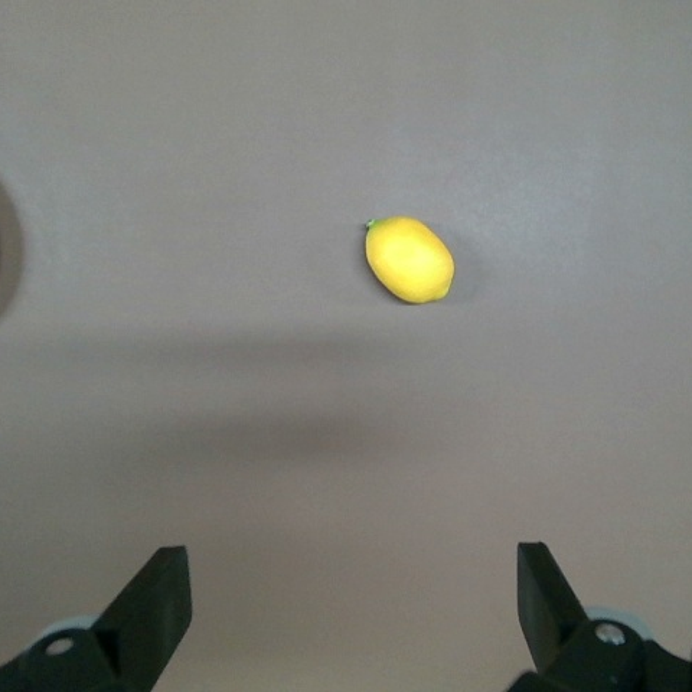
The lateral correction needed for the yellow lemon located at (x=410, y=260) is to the right.
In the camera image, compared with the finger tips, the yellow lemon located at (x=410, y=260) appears higher.
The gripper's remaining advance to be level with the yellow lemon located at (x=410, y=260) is 0.32 meters.
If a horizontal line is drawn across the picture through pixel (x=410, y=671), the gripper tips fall above it.
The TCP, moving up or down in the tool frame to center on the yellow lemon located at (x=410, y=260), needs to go 0.10 meters up.
